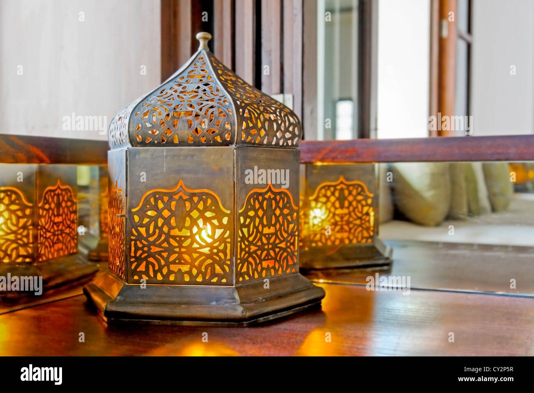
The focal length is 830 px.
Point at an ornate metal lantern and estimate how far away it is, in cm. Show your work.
Pixel: (204, 204)
Edges: (199, 321), (210, 37)
Apparent span = sqrt((210 - 199)^2 + (321 - 37)^2) = 284 px
True span ≈ 39.0 cm
Depth = focal length * true span / apparent span = 830 * 39.0 / 284 = 114.0 cm
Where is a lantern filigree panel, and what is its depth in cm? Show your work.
Pixel: (180, 215)
Edges: (180, 148), (180, 284)
Apparent span = 284 - 148 = 136 px
True span ≈ 18.5 cm
Depth = focal length * true span / apparent span = 830 * 18.5 / 136 = 112.9 cm
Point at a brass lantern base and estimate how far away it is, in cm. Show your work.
Pixel: (201, 301)
Edges: (92, 301), (322, 297)
Apparent span = sqrt((322 - 92)^2 + (301 - 297)^2) = 230 px
True span ≈ 31.4 cm
Depth = focal length * true span / apparent span = 830 * 31.4 / 230 = 113.3 cm
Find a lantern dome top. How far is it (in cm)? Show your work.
Pixel: (204, 111)
Edges: (113, 117), (293, 111)
Apparent span = sqrt((293 - 113)^2 + (117 - 111)^2) = 180 px
True span ≈ 24.7 cm
Depth = focal length * true span / apparent span = 830 * 24.7 / 180 = 113.9 cm
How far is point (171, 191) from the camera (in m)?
1.127
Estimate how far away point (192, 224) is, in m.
1.128
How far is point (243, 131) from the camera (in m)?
1.110
